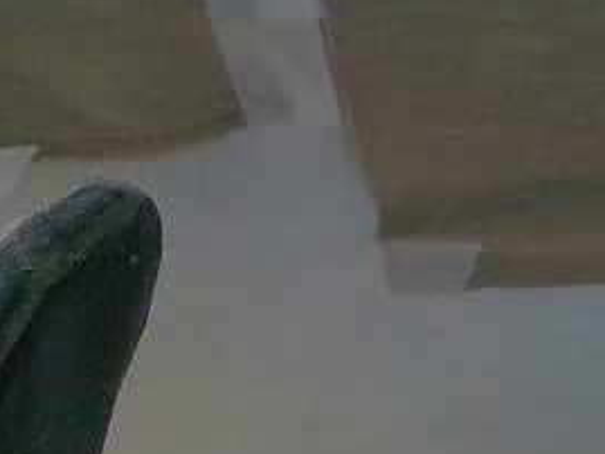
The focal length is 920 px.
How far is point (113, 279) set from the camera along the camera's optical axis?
9.1cm

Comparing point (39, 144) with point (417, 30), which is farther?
point (39, 144)

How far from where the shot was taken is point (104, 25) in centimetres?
37.1

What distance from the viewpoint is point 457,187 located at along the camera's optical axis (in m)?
0.40

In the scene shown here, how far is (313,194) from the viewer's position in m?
0.42

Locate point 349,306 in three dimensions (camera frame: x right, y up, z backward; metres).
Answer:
(0.024, -0.040, -0.467)

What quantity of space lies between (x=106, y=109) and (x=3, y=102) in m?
0.05

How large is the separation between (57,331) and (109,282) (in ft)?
0.04

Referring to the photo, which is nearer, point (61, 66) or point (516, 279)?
point (61, 66)

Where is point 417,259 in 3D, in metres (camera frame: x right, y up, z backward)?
(0.055, -0.015, -0.439)

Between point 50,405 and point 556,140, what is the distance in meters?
0.33

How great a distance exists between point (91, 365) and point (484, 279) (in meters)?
0.37

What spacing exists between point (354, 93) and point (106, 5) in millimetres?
105

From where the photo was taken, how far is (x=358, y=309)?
18.40 inches

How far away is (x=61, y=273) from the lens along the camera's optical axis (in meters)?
0.08

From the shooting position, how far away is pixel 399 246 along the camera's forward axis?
434 mm

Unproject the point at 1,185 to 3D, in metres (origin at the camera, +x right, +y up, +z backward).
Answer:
(-0.138, 0.020, -0.429)

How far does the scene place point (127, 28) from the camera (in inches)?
14.55

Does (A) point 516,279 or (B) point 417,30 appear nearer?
(B) point 417,30

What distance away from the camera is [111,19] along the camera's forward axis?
1.209 ft

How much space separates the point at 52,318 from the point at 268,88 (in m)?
0.32
